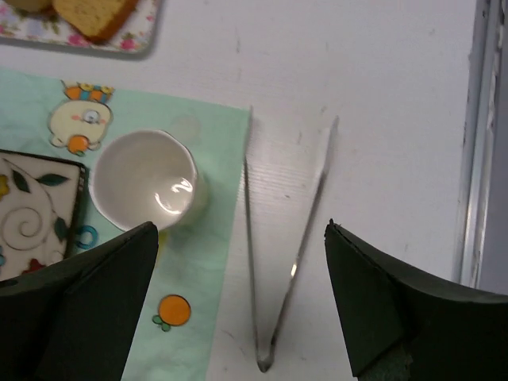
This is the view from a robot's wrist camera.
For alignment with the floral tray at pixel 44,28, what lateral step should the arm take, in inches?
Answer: I'd say 9.7 in left.
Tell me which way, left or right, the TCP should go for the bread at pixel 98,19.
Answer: Easy: left.
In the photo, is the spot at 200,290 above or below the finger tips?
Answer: In the photo, the spot at 200,290 is below the finger tips.
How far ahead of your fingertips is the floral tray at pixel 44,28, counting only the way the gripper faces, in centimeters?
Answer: The floral tray at pixel 44,28: 30.5 cm.
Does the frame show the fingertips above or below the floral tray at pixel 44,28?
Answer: In the frame, the fingertips are below the floral tray at pixel 44,28.
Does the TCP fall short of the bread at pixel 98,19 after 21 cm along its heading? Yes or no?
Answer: yes
